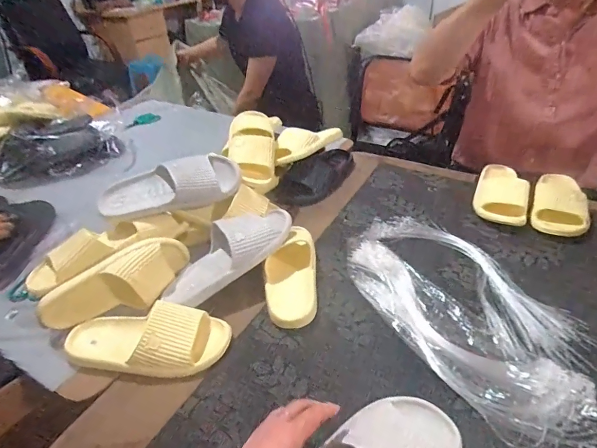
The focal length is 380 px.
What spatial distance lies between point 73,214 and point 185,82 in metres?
1.015

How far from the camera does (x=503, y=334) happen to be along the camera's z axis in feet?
1.975

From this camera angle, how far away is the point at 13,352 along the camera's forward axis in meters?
0.620

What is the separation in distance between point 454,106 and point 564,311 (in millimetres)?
935

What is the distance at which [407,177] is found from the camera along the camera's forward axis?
0.974 metres

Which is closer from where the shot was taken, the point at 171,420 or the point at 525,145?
the point at 171,420

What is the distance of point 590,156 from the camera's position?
0.983 meters

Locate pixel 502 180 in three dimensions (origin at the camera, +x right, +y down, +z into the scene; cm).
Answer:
(46.9, -9.9, 88.3)

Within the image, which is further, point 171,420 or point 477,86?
point 477,86

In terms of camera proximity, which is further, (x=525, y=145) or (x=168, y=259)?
(x=525, y=145)

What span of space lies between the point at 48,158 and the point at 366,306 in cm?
89.1

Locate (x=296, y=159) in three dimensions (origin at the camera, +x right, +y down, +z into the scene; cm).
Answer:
(-0.6, -15.3, 92.1)

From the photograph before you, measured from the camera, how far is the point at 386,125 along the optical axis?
2455 millimetres

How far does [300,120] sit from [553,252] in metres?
1.068

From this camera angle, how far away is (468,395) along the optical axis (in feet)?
1.732

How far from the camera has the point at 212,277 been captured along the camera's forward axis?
0.659 metres

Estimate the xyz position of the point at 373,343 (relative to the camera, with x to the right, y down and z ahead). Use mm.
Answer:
(117, 186, 597)

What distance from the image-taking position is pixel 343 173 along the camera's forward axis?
982 mm

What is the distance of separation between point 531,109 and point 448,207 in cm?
34.9

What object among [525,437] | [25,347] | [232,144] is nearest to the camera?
[525,437]

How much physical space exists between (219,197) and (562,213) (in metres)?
0.700

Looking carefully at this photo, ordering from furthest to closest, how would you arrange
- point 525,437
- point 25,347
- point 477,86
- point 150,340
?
point 477,86 → point 25,347 → point 150,340 → point 525,437

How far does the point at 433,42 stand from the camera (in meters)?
0.876
